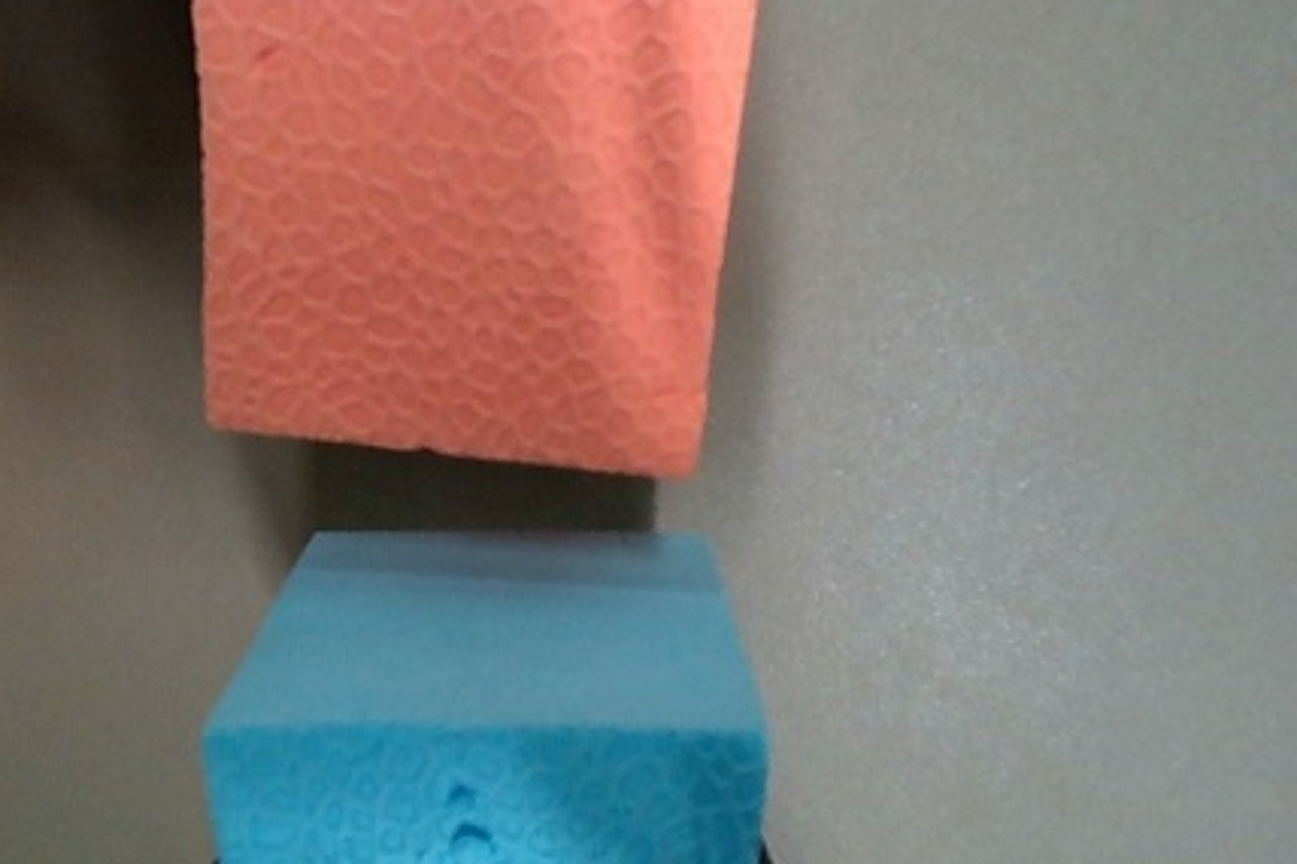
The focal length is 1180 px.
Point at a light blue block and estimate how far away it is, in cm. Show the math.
Location: (486, 747)
Edges: (219, 853), (756, 853)
Apparent size = 756 - 219 = 537 px
True size ≈ 5.7 cm
Depth = focal length * true size / apparent size = 1180 * 5.7 / 537 = 12.5 cm
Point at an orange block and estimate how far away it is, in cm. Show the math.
Location: (471, 113)
Edges: (208, 159), (727, 206)
Apparent size = sqrt((727 - 208)^2 + (206 - 159)^2) = 521 px
True size ≈ 5.6 cm
Depth = focal length * true size / apparent size = 1180 * 5.6 / 521 = 12.7 cm
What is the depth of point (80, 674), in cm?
22.5
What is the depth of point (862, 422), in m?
0.195
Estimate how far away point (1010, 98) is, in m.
0.176
